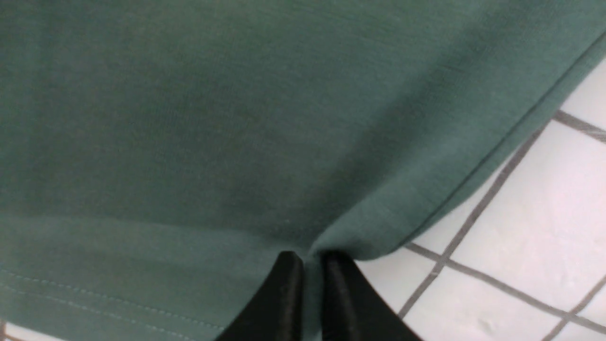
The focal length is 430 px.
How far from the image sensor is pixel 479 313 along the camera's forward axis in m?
0.13

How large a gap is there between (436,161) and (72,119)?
0.10 meters

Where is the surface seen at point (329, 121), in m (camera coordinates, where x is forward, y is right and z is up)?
(0.110, 0.006, 0.014)

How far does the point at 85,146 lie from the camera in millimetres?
119

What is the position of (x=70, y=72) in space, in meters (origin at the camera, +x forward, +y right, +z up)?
(0.111, -0.060, 0.027)

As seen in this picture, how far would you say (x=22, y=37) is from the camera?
0.11 m

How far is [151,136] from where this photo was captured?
0.12m

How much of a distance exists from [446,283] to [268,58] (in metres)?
0.08

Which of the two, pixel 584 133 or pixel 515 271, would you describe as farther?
pixel 515 271

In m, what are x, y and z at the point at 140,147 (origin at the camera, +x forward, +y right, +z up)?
(0.118, -0.045, 0.008)

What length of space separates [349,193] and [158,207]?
5.6cm

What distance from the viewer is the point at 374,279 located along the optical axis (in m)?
0.13

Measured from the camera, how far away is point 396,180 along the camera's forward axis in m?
0.11

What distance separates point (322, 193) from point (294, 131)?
19 millimetres

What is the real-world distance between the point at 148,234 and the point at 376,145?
0.07m

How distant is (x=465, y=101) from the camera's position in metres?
0.10

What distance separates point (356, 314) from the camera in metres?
0.08

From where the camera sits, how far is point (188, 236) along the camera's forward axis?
0.417 feet

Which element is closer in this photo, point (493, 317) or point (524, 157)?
point (524, 157)

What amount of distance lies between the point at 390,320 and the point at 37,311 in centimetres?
12.5
